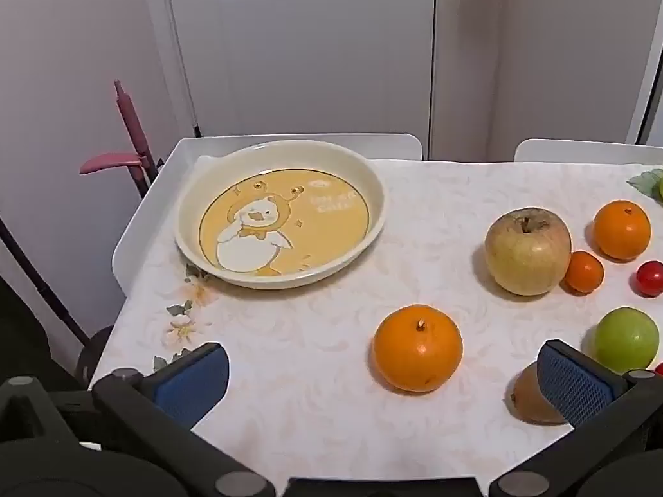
If the robot picked up the brown kiwi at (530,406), would it need to carry it left or right to reach the large round orange at (415,350)? Format: JSON
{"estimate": "left"}
Suppose the fingers open to 20 mm. Is the large round orange at (415,350) narrow enough to slip between them? Format: JSON
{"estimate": false}
